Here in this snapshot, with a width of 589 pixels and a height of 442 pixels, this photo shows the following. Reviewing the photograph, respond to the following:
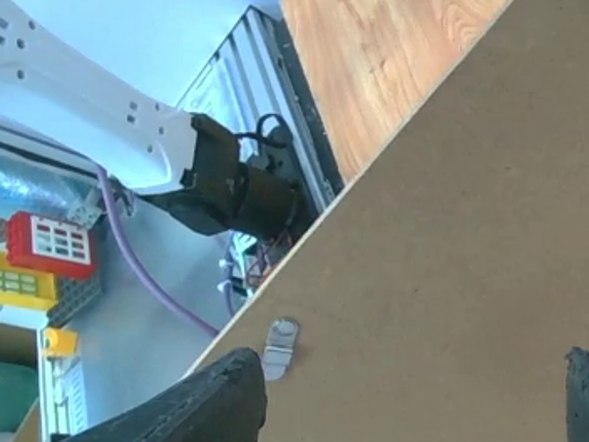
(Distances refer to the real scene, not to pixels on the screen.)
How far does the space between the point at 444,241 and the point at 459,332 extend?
2.8 cm

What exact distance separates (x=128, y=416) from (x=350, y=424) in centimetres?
10.0

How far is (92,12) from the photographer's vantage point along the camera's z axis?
0.879 metres

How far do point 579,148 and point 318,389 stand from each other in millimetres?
91

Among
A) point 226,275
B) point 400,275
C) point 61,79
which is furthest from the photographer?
point 226,275

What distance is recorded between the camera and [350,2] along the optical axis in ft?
2.433

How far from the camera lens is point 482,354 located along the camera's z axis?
0.618ft

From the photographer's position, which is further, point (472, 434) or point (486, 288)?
point (472, 434)

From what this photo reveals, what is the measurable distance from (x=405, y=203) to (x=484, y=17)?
46.1 centimetres

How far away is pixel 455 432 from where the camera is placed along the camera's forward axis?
7.97 inches

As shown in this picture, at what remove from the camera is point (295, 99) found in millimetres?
795

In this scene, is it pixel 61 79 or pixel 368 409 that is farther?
pixel 61 79

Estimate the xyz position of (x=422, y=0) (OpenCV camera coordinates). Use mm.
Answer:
(117, -197, 650)

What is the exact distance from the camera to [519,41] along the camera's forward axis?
0.149 meters

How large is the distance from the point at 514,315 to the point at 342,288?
47 mm

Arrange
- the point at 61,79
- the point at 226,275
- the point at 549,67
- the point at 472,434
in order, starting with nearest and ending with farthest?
1. the point at 549,67
2. the point at 472,434
3. the point at 61,79
4. the point at 226,275

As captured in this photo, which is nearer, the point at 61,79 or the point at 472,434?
the point at 472,434

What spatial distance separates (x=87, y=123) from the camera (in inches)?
20.99

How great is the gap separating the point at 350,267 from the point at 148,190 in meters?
0.448

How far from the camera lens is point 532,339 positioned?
7.38 inches

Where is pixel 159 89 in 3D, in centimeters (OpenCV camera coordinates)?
(-16.2, -16.3, 97.3)

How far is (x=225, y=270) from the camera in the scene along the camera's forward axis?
2.555ft

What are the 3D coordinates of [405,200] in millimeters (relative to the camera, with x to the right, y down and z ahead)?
(26, -5, 167)
